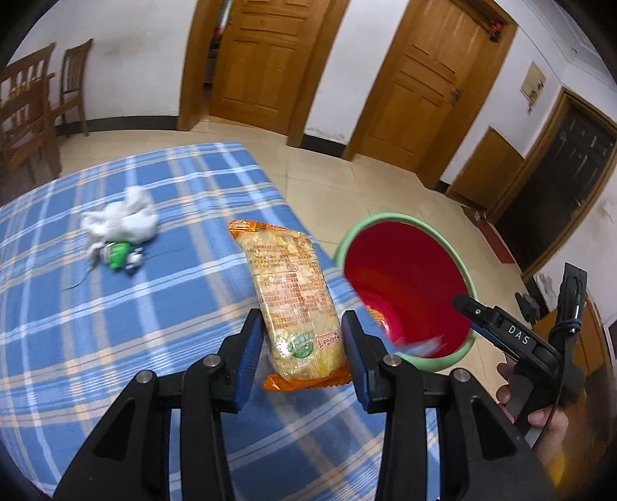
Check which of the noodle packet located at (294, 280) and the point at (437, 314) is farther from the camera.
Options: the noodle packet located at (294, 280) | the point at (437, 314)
the point at (437, 314)

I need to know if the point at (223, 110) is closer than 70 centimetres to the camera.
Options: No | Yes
No

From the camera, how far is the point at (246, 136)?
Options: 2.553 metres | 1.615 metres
1.615 metres

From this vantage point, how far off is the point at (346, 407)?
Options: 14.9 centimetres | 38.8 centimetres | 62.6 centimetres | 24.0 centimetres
14.9 centimetres

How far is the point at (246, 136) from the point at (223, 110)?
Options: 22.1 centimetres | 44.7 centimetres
44.7 centimetres

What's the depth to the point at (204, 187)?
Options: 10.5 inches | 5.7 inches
10.5 inches

